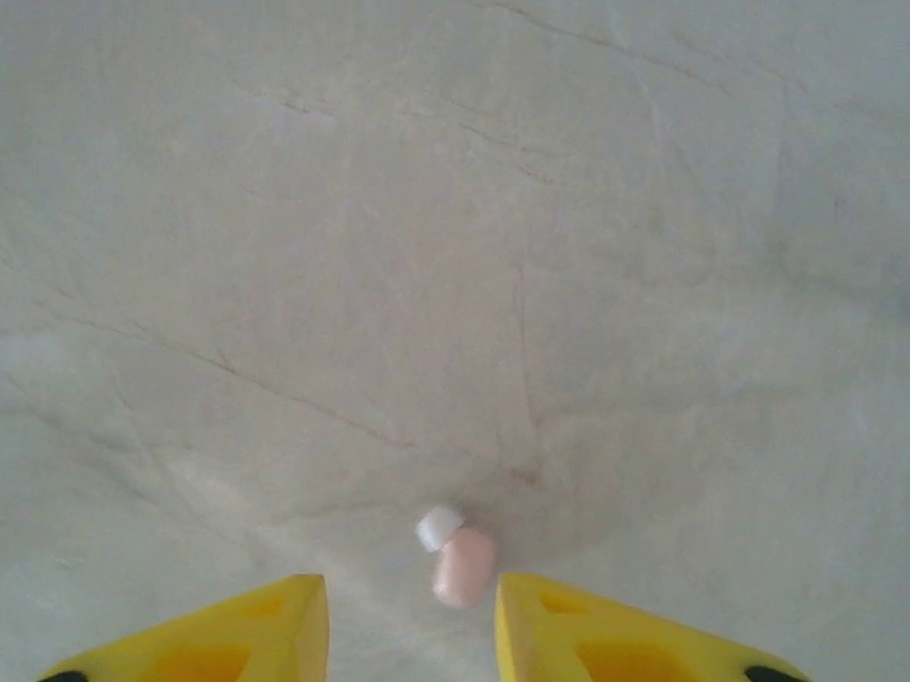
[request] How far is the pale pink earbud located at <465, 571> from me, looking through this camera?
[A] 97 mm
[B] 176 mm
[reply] B
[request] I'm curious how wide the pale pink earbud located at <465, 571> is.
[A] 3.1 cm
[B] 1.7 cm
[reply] B
